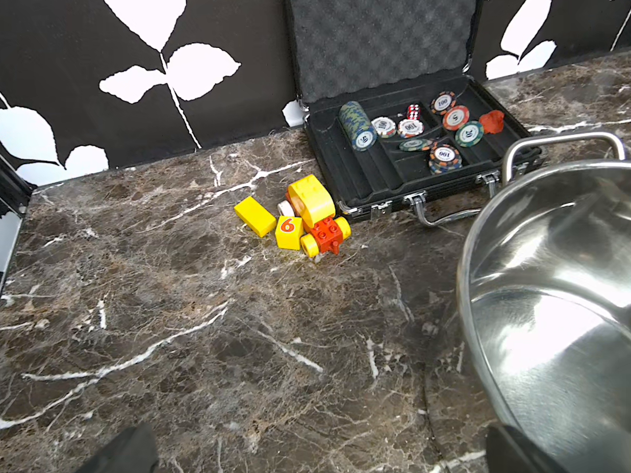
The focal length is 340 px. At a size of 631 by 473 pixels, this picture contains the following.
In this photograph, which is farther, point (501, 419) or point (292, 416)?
point (292, 416)

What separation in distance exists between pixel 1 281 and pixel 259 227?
0.40 metres

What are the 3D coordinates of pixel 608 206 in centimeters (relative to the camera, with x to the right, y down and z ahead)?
(24.9, -2.4, 29.0)

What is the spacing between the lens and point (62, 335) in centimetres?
39.9

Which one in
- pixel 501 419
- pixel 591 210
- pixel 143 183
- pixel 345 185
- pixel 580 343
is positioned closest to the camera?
pixel 501 419

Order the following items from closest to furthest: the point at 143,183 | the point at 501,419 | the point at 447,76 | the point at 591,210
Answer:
the point at 501,419 → the point at 591,210 → the point at 143,183 → the point at 447,76

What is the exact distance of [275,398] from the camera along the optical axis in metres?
0.34

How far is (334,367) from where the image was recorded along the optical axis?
0.35 m

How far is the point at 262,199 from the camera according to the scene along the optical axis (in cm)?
50.3

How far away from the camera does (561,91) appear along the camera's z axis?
23.71 inches

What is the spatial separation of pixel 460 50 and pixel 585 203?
0.38 meters

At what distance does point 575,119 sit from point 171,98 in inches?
25.37

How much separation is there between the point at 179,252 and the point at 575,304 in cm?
46.5

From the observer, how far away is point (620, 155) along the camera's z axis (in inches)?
10.93

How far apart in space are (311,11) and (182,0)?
16.9 cm

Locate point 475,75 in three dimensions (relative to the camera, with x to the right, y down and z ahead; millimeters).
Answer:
(303, -285, 654)

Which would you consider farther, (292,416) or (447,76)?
(447,76)

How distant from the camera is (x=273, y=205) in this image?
0.49 m

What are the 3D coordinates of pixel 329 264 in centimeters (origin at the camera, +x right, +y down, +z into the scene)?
(1.7, 3.3, 42.9)

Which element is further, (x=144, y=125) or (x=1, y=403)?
(x=144, y=125)

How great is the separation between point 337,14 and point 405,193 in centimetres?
25.6

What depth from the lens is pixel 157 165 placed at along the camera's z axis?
1.845ft

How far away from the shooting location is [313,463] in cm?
30.6
